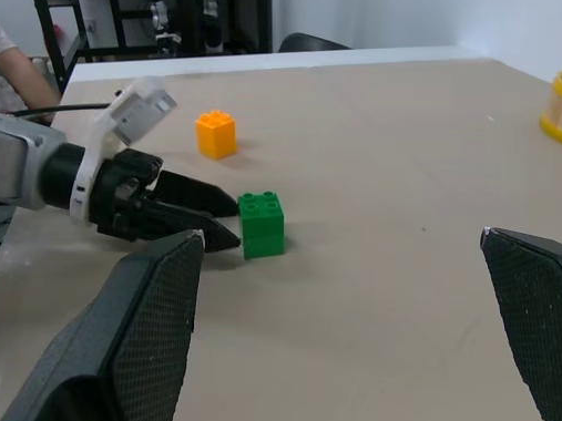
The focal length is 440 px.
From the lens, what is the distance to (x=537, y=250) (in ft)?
0.26

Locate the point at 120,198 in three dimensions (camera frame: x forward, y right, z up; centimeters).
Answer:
(29.5, -10.5, 0.8)

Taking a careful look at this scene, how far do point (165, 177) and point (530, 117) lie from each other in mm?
492

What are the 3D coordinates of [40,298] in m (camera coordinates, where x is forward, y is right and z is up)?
(0.291, -0.155, -0.057)

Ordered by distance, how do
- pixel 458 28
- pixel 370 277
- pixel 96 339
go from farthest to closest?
pixel 458 28 → pixel 370 277 → pixel 96 339

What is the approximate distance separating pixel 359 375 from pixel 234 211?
174 mm

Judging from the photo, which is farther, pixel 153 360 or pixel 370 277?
pixel 370 277

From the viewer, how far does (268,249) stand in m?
0.32

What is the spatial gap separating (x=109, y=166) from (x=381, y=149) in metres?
0.29

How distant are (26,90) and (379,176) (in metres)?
1.11

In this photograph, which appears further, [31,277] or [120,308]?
[31,277]

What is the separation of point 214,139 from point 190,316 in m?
0.36

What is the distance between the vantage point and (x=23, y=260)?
1.056 ft

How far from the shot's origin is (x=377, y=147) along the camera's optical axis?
48.4 centimetres

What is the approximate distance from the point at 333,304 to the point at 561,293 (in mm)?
217

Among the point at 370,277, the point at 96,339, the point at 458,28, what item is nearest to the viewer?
the point at 96,339

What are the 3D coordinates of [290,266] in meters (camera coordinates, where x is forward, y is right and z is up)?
(0.316, 0.008, -0.039)

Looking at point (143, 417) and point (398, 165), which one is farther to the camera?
point (398, 165)

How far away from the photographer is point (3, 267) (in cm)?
31.6

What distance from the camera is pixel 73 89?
0.66m

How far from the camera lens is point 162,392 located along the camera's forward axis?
0.07 m

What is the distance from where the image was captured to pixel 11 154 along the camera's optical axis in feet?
0.94

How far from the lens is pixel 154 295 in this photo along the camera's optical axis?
2.90 inches
